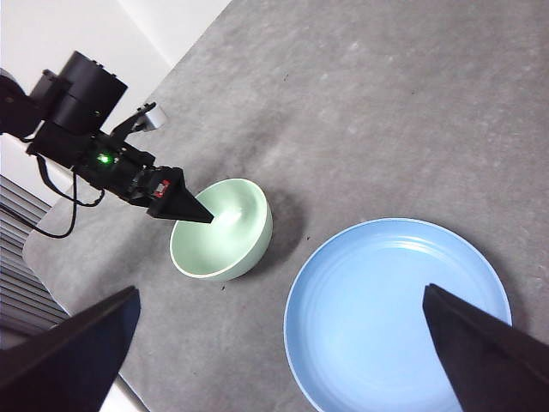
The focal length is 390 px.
distance camera to the plate located at <399, 313>: 36.7 cm
pixel <216, 124> vs pixel <337, 158> depth delta: 17.0 cm
camera depth of the bowl located at <223, 228>: 52.1 cm
the bowl located at <223, 228>–the plate located at <399, 313> distance: 25.4 cm
range to pixel <98, 129>: 39.9 cm
d(pixel <60, 160>, pixel <11, 102>): 6.7 cm
est. distance pixel <311, 218> to pixel <216, 124>: 30.3 cm
